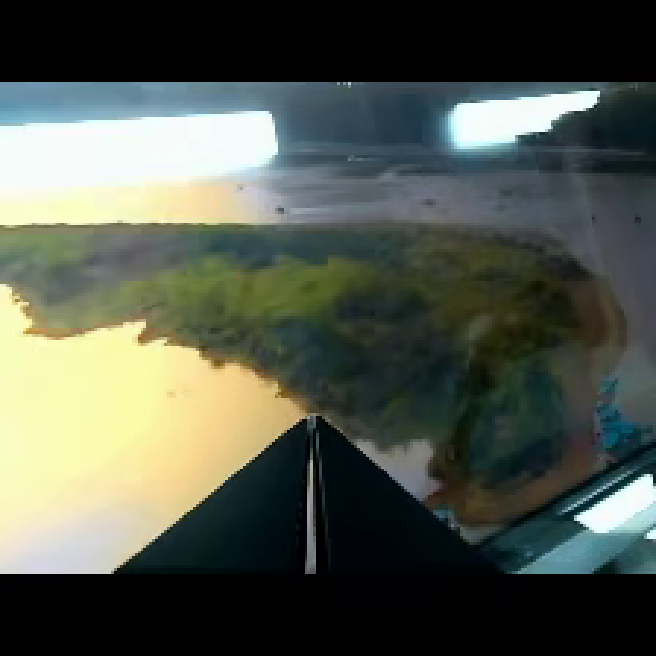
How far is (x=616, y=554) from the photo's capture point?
581mm

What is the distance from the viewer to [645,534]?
60.2cm
